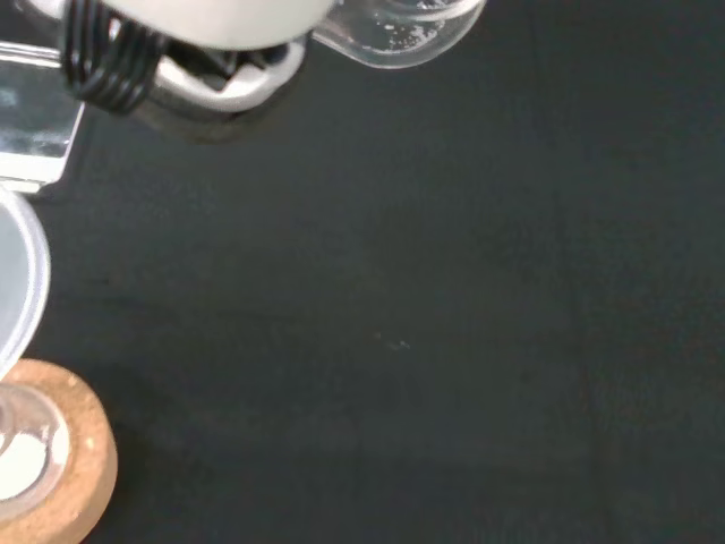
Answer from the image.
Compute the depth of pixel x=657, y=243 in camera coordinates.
From the lens, pixel x=657, y=243 is about 41.9 centimeters away.
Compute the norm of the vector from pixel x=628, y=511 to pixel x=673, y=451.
Taking depth into account, pixel x=628, y=511 and pixel x=673, y=451 are 4.3 centimeters apart.
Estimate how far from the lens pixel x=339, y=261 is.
Seen from the camera, pixel x=339, y=261 lies at a depth of 37.6 centimeters.
